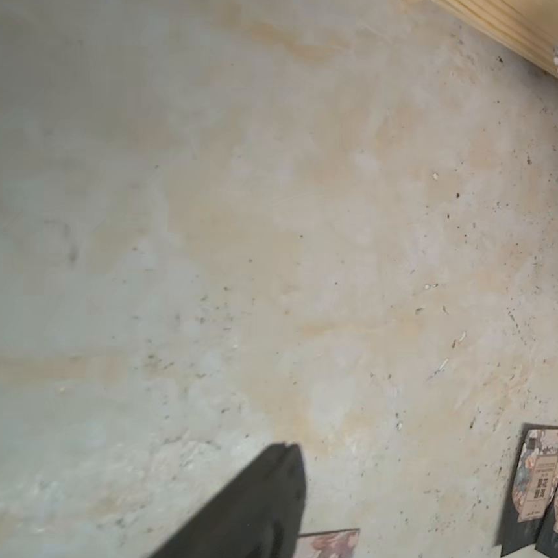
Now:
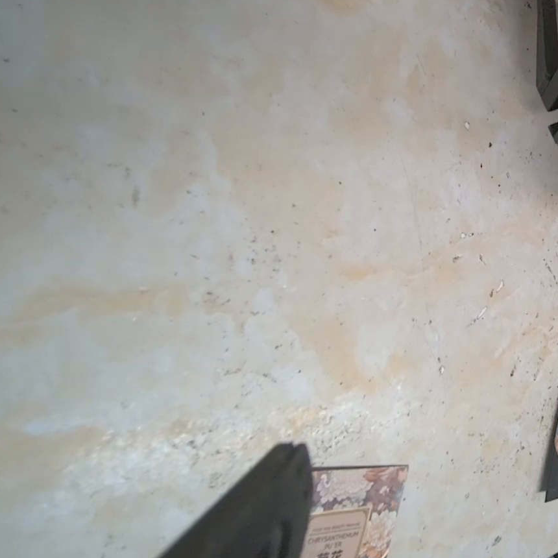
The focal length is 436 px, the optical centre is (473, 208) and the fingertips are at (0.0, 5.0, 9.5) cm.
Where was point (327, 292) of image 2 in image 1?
[282, 351]
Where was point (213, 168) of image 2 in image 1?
[164, 223]
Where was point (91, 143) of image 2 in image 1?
[25, 198]
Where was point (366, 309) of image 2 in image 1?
[322, 366]
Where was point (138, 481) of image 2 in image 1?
out of view
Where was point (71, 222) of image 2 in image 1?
out of view
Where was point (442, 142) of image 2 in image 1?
[410, 193]
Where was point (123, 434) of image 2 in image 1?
[39, 519]
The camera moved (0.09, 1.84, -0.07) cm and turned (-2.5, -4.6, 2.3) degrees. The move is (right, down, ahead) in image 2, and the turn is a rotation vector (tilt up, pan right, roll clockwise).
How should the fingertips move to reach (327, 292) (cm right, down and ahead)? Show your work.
Same point in image 1: (282, 351)
Lens distortion: small, but non-square pixels can throw off triangulation
Estimated depth ≈ 22.1 cm
Right of the camera ≈ -7.4 cm
Down from the camera ≈ 4.0 cm
From the fingertips = (right, down, depth) - fingertips = (-7.4, 4.0, 22.1) - (0.0, 5.0, 9.5) = (-7.4, -1.0, 12.6) cm
Is that point where the fingertips would close? no
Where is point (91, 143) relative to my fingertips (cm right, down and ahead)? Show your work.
Same point in image 1: (25, 198)
Lens distortion: small
Without the rotation = (25, 198) rotated by (2.5, 4.6, -2.3) degrees = (91, 196)
Shift in y = 196 - 143 = 53 px
Pixels from centre = 196 - 208 = -12 px
Depth = (focal length * move down - pixels from centre * move ahead) / shift = (436 * 1.84 - (-12) * (-0.07)) / 53 = (802.24 - 0.84) / 53 = 801.4 / 53 = 15.1 cm
Right of the camera ≈ -13.3 cm
Down from the camera ≈ -2.1 cm
From the fingertips = (right, down, depth) - fingertips = (-13.3, -2.1, 15.1) - (0.0, 5.0, 9.5) = (-13.3, -7.1, 5.6) cm
Is that point where the fingertips would close? no
